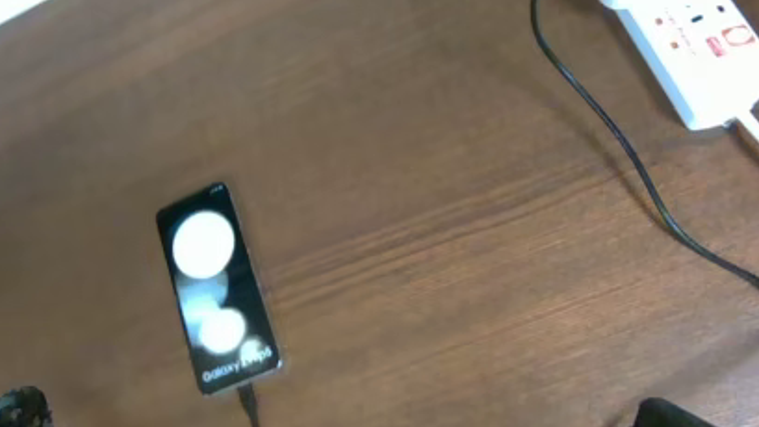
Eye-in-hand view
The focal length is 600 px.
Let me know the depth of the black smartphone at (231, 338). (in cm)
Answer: 48 centimeters
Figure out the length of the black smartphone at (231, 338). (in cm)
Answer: 16 centimeters
